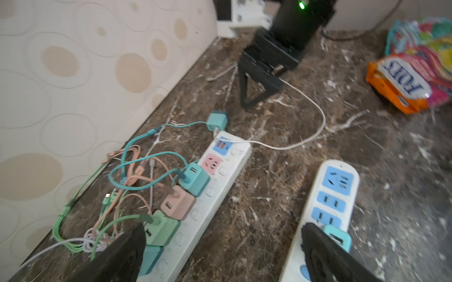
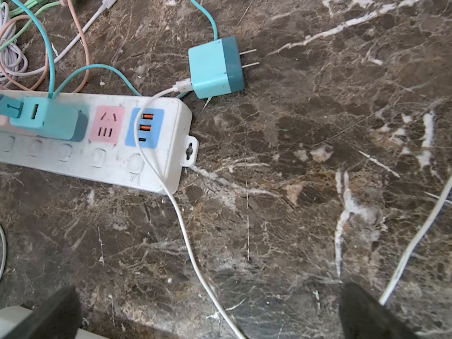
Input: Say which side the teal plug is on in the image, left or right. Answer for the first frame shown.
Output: Right.
